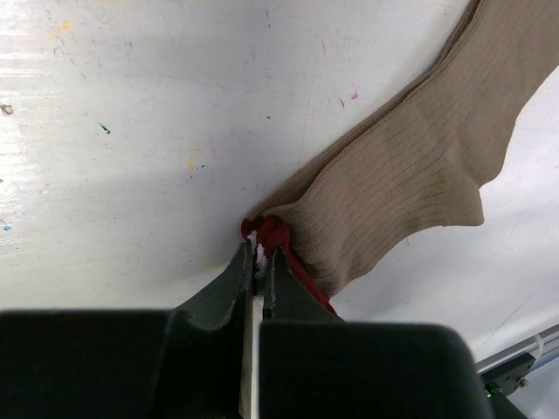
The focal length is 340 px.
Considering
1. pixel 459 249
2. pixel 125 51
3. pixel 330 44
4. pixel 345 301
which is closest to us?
pixel 125 51

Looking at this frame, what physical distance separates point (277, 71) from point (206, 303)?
0.089 meters

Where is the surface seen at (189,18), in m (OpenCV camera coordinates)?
(-0.028, -0.061, 0.108)

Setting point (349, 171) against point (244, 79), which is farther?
point (349, 171)

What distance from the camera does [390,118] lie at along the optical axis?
0.156 m

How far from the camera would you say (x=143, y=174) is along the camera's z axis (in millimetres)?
124

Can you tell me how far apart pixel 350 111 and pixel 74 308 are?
0.466ft

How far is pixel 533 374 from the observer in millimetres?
466

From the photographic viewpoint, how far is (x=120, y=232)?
13.1cm

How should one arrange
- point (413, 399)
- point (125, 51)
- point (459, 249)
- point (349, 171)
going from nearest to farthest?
point (413, 399) < point (125, 51) < point (349, 171) < point (459, 249)

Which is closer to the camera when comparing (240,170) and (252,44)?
(252,44)

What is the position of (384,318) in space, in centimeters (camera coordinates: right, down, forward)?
(7.6, 7.6, 24.3)

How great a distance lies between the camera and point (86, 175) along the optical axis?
0.116 meters

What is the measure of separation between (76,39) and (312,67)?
0.262 ft

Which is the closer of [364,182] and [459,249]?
[364,182]

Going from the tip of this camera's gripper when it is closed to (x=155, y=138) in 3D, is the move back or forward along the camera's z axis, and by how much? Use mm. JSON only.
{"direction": "back", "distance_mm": 29}

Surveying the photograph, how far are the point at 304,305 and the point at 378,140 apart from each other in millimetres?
103

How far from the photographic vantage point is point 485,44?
0.521 ft

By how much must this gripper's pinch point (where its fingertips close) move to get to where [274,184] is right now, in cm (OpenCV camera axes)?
(0.4, -3.0, 0.1)

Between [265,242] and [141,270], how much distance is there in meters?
0.053

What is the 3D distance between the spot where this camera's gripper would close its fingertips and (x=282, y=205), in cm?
2.3

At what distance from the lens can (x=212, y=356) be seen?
0.158 ft

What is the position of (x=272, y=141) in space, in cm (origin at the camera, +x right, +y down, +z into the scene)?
(-0.2, -2.9, 14.0)

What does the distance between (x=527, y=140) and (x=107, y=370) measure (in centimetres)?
26.0

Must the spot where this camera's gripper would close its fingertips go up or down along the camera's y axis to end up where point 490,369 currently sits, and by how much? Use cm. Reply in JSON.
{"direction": "down", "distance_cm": 16.6}

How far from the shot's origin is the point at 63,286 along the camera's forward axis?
0.431 feet

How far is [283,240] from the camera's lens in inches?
5.97
